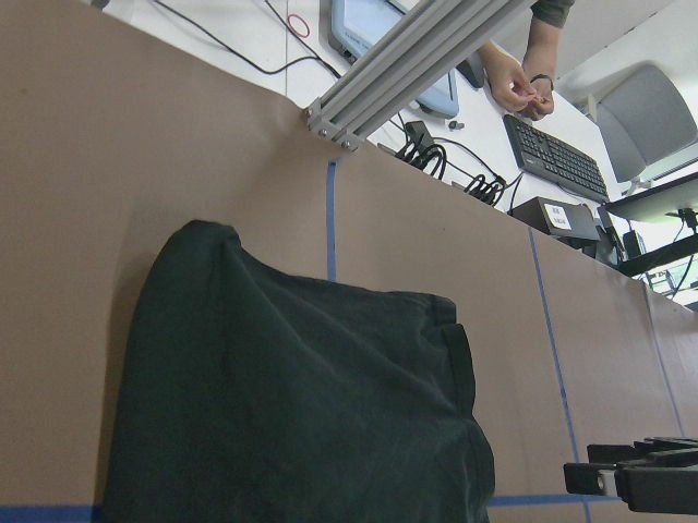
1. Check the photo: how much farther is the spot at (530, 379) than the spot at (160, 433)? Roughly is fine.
Depth difference is 13 inches.
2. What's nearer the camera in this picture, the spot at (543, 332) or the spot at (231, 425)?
It looks like the spot at (231, 425) is nearer.
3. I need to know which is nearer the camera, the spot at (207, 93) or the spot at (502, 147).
The spot at (207, 93) is in front.
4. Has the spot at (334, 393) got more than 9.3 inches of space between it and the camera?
Yep
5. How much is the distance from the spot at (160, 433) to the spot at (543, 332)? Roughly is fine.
They're about 22 inches apart.
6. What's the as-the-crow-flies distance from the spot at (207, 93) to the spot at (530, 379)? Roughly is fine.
Somewhere around 20 inches.
